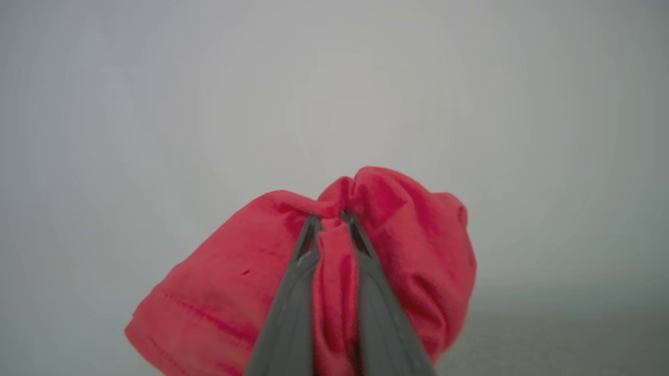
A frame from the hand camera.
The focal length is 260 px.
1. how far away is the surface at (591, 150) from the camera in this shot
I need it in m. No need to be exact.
0.36 m.
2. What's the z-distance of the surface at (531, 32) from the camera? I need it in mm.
322 mm.
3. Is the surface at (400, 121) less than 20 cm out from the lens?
No.
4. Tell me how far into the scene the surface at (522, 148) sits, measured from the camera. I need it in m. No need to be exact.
0.39 m.
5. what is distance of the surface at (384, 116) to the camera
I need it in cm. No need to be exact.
42 cm.
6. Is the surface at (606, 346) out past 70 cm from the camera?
No.
